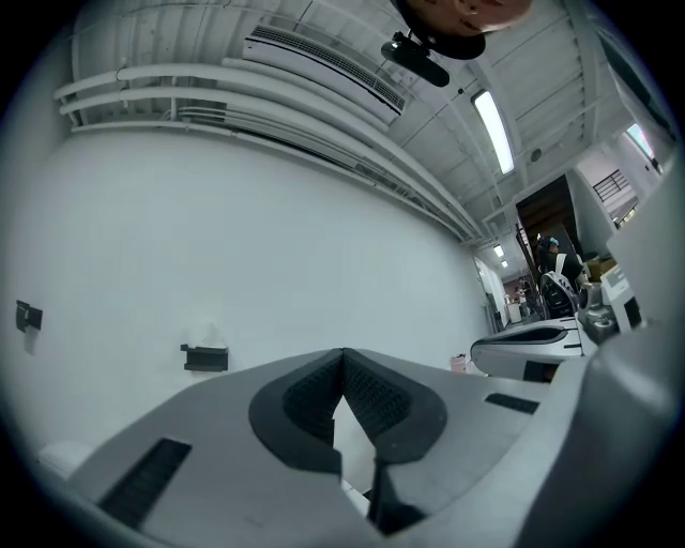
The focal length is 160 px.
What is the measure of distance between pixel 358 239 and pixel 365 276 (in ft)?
1.015

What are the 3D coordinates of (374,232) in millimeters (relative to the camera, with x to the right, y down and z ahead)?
(300, -346, 1381)

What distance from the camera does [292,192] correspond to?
1.069 metres

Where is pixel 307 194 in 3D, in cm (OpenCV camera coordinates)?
(-24.2, -58.8, 113.7)

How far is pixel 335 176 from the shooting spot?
1.436 metres

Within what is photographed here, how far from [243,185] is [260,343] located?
0.942 m

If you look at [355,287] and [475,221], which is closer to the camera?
[355,287]

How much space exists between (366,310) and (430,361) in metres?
0.805

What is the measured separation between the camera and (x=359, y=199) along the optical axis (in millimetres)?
1470

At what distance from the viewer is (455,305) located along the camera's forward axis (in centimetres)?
178.8

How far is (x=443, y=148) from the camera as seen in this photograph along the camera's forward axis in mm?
1443

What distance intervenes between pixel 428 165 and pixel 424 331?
1977 mm

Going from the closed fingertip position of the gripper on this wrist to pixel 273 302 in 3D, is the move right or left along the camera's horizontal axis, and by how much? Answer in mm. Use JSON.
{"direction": "left", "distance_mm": 327}

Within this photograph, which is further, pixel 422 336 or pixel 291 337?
pixel 422 336

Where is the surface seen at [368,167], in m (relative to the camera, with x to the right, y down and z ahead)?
(0.294, -1.068, 1.467)

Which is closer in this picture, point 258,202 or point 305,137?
point 258,202

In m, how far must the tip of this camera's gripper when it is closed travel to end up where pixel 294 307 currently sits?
0.726

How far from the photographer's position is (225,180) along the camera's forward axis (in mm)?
818

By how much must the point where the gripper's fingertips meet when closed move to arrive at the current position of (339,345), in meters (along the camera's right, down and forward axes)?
(-0.008, 0.344, 0.721)

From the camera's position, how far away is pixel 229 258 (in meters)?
0.697

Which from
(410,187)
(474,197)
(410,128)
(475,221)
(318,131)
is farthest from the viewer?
(475,221)

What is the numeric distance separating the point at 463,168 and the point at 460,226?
42.14 inches

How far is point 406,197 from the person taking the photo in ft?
5.971

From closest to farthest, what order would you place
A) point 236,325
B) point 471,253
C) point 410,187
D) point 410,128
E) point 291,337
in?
point 236,325 → point 291,337 → point 410,128 → point 410,187 → point 471,253

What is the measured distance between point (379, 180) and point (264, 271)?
5.404 ft

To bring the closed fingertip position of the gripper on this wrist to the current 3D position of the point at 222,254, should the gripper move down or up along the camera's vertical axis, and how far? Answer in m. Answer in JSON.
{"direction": "up", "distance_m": 0.140}

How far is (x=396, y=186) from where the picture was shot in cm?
176.9
